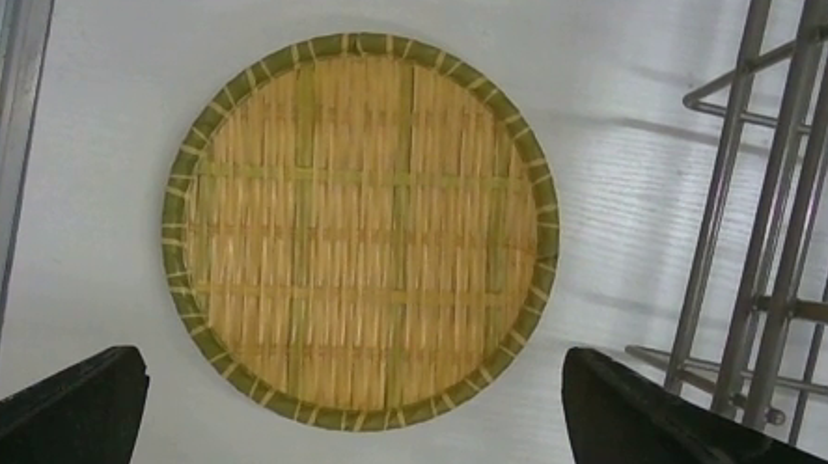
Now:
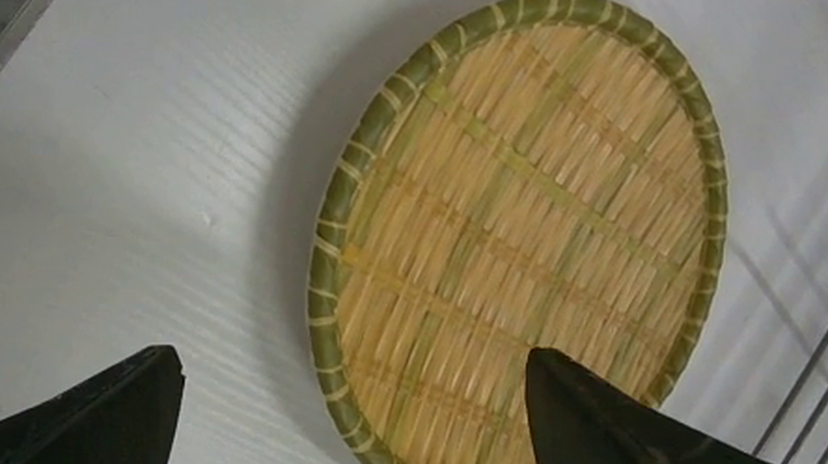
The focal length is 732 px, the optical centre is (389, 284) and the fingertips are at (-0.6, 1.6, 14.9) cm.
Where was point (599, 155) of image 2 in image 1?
[375, 135]
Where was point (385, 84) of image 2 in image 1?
[168, 183]
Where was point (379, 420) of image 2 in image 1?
[280, 380]
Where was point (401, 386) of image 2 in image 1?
[291, 353]
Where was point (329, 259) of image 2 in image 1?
[184, 296]
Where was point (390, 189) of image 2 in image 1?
[212, 237]
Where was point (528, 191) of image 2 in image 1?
[332, 186]
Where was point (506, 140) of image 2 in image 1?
[289, 165]
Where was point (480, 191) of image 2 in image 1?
[290, 205]
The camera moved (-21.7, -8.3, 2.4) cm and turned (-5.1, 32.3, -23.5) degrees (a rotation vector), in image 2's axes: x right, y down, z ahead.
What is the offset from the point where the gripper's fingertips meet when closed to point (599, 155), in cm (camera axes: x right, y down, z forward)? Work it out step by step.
Same point in image 1: (375, 135)
Lens distortion: small
With the camera's turn undone = (375, 135) rotated by (5.1, -32.3, 23.5) degrees = (11, -53)
Shift in x = 11 - 599 = -588 px
Pixels from centre = 11 - 389 = -378 px
Depth = (focal length * move right - pixels from centre * move ahead) / shift = (732 * (-21.7) - (-378) * 2.4) / (-588) = (-15884.4 - (-907.2)) / (-588) = -14977.2 / (-588) = 25.5 cm
Right of the camera = (x - centre x) * depth / focal length = (599 - 389) * 25.5 / 732 = 7.3 cm
Down from the camera = (y - centre y) * depth / focal length = (155 - 284) * 25.5 / 732 = -4.5 cm
From the fingertips = (right, down, depth) - fingertips = (7.3, -4.5, 25.5) - (-0.6, 1.6, 14.9) = (7.9, -6.1, 10.6) cm
Is that point where the fingertips would close? no
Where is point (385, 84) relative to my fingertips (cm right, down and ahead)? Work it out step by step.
Same point in image 1: (168, 183)
Lens distortion: small
With the camera's turn undone = (168, 183) rotated by (5.1, -32.3, 23.5) degrees = (-334, -170)
Shift in x = -334 - 385 = -719 px
Pixels from centre = -334 - 389 = -723 px
Depth = (focal length * move right - pixels from centre * move ahead) / shift = (732 * (-21.7) - (-723) * 2.4) / (-719) = (-15884.4 - (-1735.2)) / (-719) = -14149.2 / (-719) = 19.7 cm
Right of the camera = (x - centre x) * depth / focal length = (385 - 389) * 19.7 / 732 = -0.1 cm
Down from the camera = (y - centre y) * depth / focal length = (84 - 284) * 19.7 / 732 = -5.4 cm
From the fingertips = (right, down, depth) - fingertips = (-0.1, -5.4, 19.7) - (-0.6, 1.6, 14.9) = (0.5, -7.0, 4.8) cm
Is that point where the fingertips would close? no
